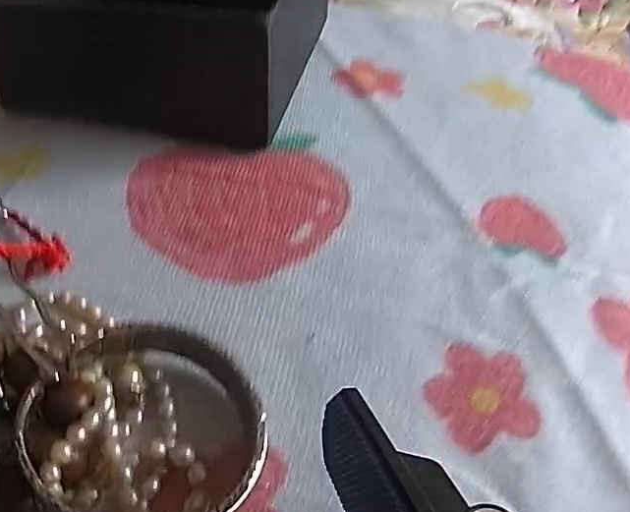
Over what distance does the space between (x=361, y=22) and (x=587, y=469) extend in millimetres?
256

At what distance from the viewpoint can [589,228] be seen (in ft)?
0.711

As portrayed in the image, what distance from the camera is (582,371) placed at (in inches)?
6.74

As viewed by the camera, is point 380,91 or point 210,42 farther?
point 380,91

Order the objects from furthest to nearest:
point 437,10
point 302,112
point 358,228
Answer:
point 437,10, point 302,112, point 358,228

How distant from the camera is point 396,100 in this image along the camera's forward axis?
0.263 m

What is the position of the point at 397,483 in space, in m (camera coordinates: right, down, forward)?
(0.014, 0.034, 0.088)

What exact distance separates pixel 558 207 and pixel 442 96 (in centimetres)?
8.0

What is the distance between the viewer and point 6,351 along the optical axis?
0.436 feet

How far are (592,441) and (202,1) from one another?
0.904 ft

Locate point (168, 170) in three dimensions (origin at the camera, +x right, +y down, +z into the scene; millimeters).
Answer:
(-54, -32, 219)

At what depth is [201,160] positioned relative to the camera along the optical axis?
22.3 cm

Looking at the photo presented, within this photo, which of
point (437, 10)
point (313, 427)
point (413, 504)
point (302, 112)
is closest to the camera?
point (413, 504)

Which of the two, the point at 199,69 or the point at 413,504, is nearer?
the point at 413,504

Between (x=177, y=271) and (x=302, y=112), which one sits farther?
(x=302, y=112)

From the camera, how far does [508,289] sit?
192 mm

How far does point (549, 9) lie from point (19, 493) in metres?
1.243

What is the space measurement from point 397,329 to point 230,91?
102mm

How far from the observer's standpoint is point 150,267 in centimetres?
18.5

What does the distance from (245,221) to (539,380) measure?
0.356 feet

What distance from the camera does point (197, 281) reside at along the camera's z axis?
0.182 meters

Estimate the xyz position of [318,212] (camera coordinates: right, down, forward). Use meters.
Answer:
(0.001, -0.015, 0.208)

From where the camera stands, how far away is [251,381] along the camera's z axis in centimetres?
16.0
